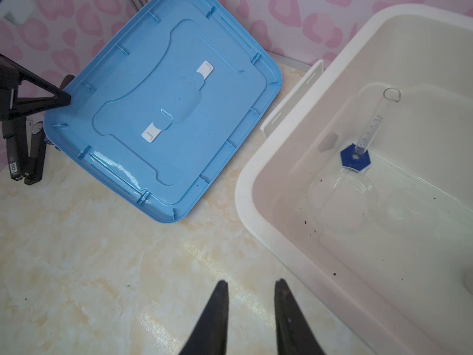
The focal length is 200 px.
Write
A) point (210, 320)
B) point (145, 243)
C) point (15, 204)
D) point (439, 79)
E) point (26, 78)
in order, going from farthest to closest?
point (15, 204) → point (145, 243) → point (26, 78) → point (439, 79) → point (210, 320)

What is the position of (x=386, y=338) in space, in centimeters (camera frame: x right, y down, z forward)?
(7.8, 7.8, 9.8)

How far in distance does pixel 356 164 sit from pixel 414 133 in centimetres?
8.0

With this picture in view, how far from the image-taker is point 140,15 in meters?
0.333

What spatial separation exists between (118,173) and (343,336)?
1.241 ft

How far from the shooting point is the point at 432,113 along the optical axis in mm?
200

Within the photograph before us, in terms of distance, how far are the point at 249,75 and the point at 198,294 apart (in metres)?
0.349

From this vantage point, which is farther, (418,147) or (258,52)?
(258,52)

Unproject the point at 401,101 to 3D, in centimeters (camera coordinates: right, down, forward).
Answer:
(19.2, -8.3, 21.8)

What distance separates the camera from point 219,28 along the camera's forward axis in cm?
35.6

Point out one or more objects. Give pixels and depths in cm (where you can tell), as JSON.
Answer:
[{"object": "clear petri dish", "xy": [341, 203]}, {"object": "blue-based cylinder", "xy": [354, 156], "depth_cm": 29.6}, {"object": "white bin", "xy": [243, 190], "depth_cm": 14.6}]

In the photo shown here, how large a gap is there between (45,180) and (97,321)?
0.995 ft

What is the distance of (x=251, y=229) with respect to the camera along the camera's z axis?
13.5 centimetres

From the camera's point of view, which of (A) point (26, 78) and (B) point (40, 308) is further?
(B) point (40, 308)

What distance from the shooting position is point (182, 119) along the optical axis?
0.344 meters

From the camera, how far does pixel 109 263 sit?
13.52 inches

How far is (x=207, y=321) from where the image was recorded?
70mm

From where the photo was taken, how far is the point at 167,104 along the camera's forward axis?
0.341 metres
